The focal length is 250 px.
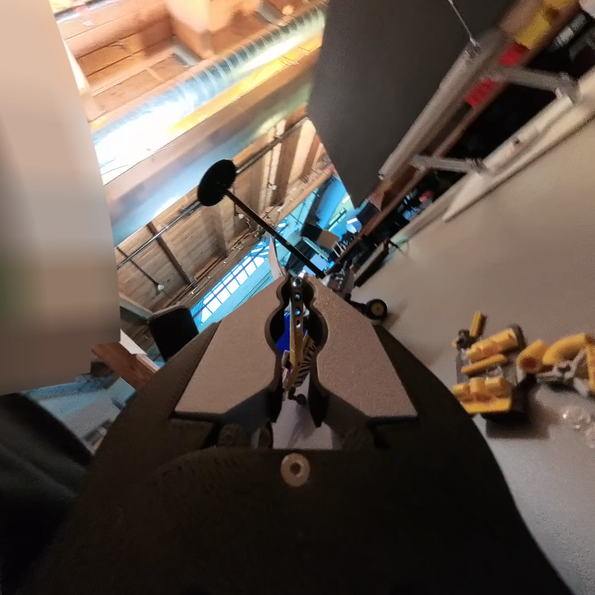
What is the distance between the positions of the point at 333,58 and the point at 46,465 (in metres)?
0.700

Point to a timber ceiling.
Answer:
(180, 244)

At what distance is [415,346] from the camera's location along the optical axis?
223 mm

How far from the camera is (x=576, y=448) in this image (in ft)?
0.282

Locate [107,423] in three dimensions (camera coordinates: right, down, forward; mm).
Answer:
(-3151, 2100, 4150)

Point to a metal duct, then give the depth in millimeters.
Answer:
(199, 83), 2141 millimeters

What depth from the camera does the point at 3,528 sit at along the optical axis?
17.3 cm

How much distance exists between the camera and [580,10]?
0.948m

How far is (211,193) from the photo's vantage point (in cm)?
198.7

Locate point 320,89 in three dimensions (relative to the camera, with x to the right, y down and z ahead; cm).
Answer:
(4.9, -43.5, 52.2)

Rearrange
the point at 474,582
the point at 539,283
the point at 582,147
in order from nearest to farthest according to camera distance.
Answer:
1. the point at 474,582
2. the point at 539,283
3. the point at 582,147

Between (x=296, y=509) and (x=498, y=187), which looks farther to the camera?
(x=498, y=187)

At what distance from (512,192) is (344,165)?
34.4 cm

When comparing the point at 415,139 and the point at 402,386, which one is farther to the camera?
the point at 415,139

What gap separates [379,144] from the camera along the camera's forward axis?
1.443 feet

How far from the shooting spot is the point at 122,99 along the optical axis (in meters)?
2.362

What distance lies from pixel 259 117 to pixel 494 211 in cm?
353.7

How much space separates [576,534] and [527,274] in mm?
149

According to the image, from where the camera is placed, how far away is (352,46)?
406mm
